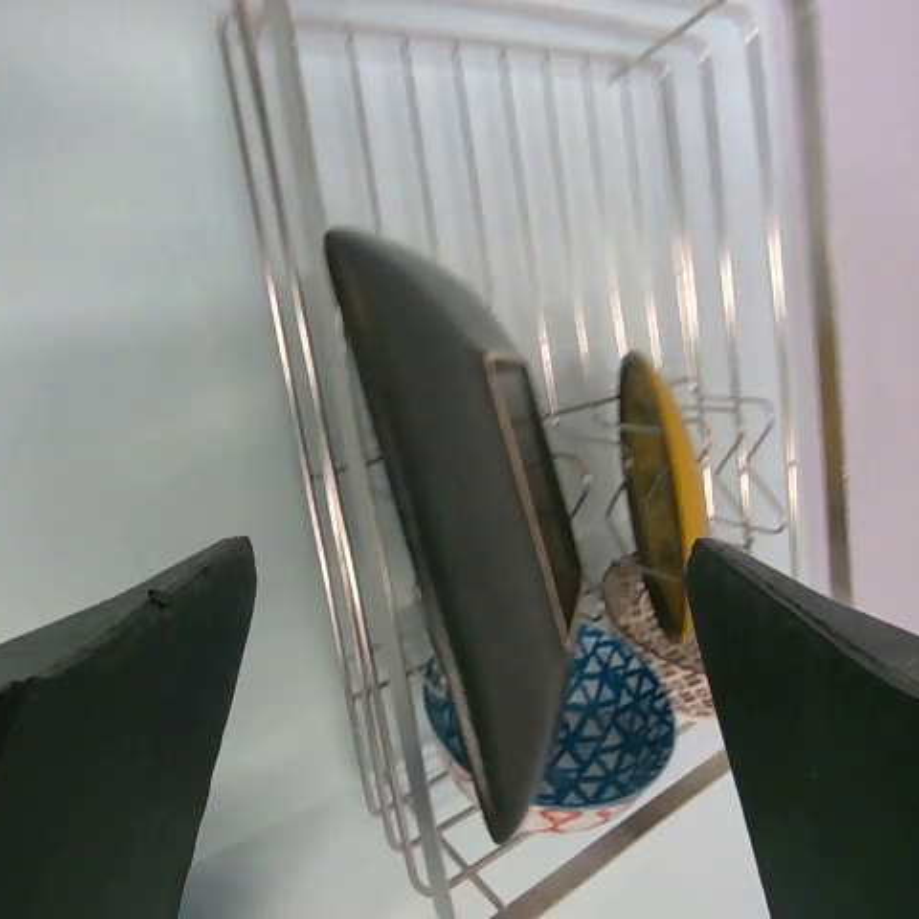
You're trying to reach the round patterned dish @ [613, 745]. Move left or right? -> Right.
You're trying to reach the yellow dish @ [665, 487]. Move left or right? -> Right.
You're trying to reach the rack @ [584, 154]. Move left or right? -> Right.
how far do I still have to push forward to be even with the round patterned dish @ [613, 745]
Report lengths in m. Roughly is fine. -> 0.04 m.
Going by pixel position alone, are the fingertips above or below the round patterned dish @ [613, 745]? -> Above.
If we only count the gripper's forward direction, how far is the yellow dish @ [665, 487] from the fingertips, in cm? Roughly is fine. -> 13 cm.
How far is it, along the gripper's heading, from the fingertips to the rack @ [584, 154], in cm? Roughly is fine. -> 32 cm.
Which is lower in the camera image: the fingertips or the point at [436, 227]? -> The fingertips.
